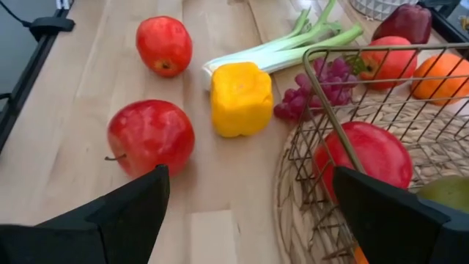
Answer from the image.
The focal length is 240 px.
Suppose a pointer is wrongly resting on the red apple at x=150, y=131 instead of the yellow pepper at x=242, y=97. To fix it, should it slide right or left in the picture?
=> right
If a tool must reach the red apple from the side facing the green fruit at x=447, y=191, is that left or right, from the camera's view?
=> right
Were this image turned on its side clockwise, would the yellow pepper at x=242, y=97 be shown below or above the green fruit at x=447, y=191?
=> above
Picture a shutter sliding up over the image from the bottom. Which gets covered first: the yellow pepper at x=242, y=97 or the green fruit at x=447, y=191?
=> the green fruit
